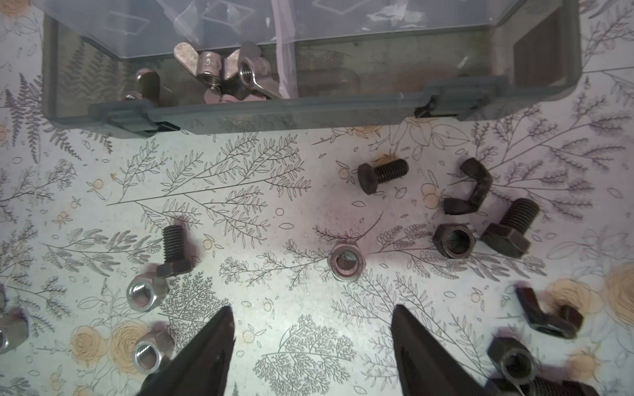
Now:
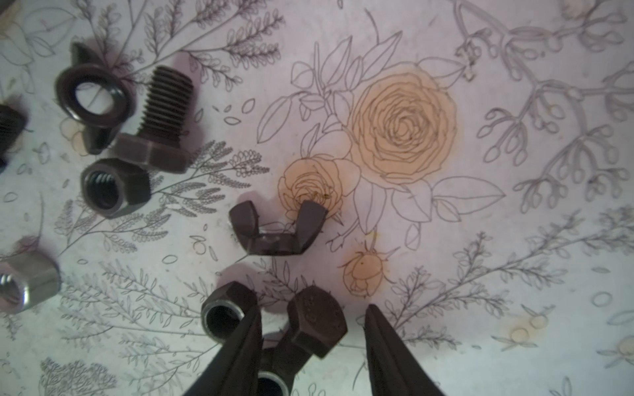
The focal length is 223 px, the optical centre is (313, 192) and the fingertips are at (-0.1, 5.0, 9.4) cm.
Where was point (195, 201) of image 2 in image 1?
[488, 269]
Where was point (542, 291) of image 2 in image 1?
out of view
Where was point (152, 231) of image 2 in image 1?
[448, 272]
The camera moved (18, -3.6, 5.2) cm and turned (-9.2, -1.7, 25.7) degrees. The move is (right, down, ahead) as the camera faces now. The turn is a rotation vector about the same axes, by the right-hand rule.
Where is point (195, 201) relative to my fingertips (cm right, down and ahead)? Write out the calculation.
In image 1: (488, 269)
Lens distortion: small
Without the rotation = (488, 269) rotated by (9.2, 1.7, -25.7) degrees = (505, 149)
Parallax in x = 505 - 195 = 310 px
Pixels from centre = 505 - 313 = 192 px
Depth = (focal length * move right - pixels from centre * move ahead) / parallax = (223 * 18 - 192 * 5.2) / 310 = (4014 - 998.4) / 310 = 3015.6 / 310 = 9.7 cm
Right of the camera = (x - centre x) * depth / focal length = (195 - 313) * 9.7 / 223 = -5.1 cm
Down from the camera = (y - centre y) * depth / focal length = (201 - 192) * 9.7 / 223 = 0.4 cm
Offset = (right, down, depth) - fingertips = (-5.1, 0.4, 9.7) - (-0.1, 5.0, 9.4) = (-5.0, -4.6, 0.3) cm
Is that point where the fingertips would close? no
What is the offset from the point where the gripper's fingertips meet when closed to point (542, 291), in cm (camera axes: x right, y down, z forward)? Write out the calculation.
In image 1: out of view, so can't triangulate
Estimated depth ~ 8.8 cm
Right of the camera ~ 9.1 cm
Down from the camera ~ 3.6 cm
Offset = (right, down, depth) - fingertips = (9.1, 3.6, 8.8) - (-0.1, 5.0, 9.4) = (9.2, -1.4, -0.6) cm
Is that point where the fingertips would close? no
